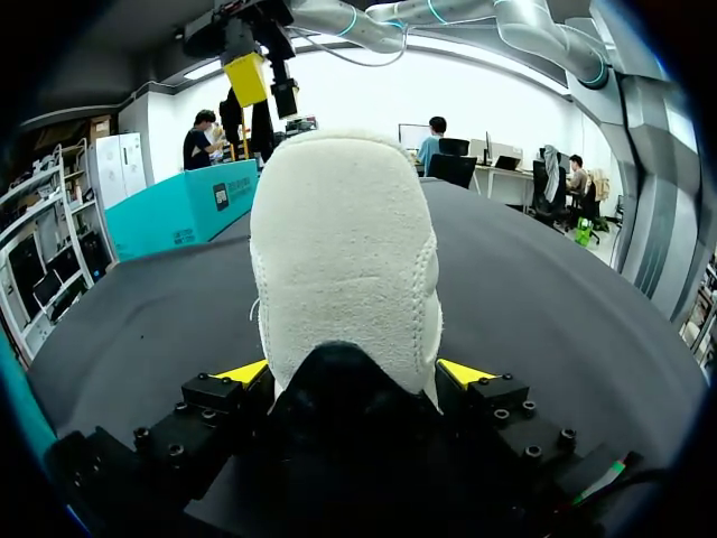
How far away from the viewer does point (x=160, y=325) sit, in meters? 0.17
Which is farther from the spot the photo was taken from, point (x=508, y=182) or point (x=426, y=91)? point (x=508, y=182)
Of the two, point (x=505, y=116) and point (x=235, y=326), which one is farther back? point (x=505, y=116)
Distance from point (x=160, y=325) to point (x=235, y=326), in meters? 0.09
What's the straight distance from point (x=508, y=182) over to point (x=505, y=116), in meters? 1.12
